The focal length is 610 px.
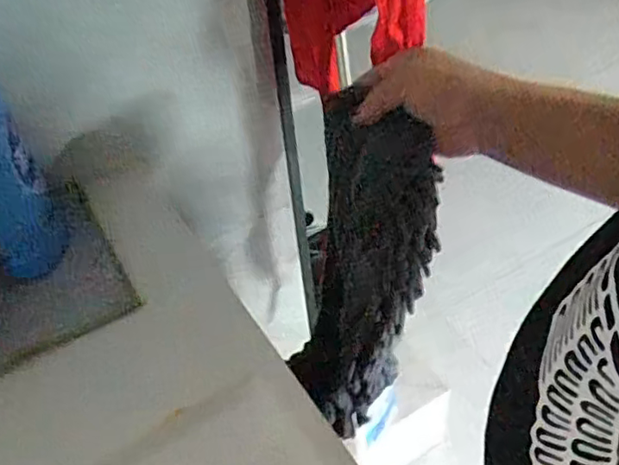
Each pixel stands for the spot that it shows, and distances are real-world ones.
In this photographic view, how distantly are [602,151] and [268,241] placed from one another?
1.371 feet

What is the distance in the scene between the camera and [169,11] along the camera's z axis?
1.647 ft

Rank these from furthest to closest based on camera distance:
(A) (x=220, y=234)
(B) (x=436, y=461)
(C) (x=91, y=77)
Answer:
(B) (x=436, y=461)
(A) (x=220, y=234)
(C) (x=91, y=77)

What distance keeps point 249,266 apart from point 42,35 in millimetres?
336

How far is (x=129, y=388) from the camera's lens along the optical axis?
410mm

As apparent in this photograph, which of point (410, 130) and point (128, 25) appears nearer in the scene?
point (410, 130)

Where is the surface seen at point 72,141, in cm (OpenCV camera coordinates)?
(-20.6, -7.9, 52.9)

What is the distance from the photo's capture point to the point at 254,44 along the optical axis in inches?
24.77

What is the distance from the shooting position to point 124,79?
596mm

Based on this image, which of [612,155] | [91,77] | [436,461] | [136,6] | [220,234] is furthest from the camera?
[436,461]

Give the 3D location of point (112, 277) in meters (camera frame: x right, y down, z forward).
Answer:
(-0.149, 0.034, 0.462)

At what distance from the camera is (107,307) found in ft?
1.50

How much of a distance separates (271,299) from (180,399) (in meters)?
0.40

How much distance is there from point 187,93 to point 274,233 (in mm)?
200

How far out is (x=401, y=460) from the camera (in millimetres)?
1418

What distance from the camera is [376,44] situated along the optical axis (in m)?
0.57

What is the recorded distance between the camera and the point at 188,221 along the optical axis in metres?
0.67

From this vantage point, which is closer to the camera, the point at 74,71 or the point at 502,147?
the point at 502,147

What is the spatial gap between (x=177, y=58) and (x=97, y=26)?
0.09 meters

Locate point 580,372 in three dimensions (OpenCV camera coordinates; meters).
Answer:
(0.110, 0.057, 0.247)

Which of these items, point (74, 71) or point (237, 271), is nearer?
point (74, 71)

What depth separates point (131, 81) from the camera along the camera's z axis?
593mm

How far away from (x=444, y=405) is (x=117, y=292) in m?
1.08
